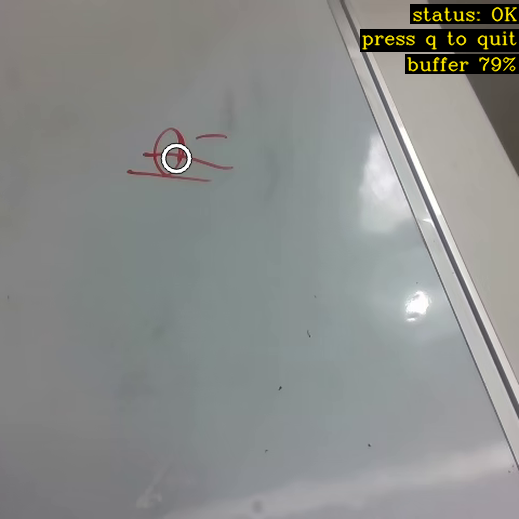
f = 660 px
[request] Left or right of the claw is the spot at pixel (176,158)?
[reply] Left.
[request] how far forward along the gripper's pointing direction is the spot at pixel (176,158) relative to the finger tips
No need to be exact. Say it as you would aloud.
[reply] Three hundred eighty millimetres.
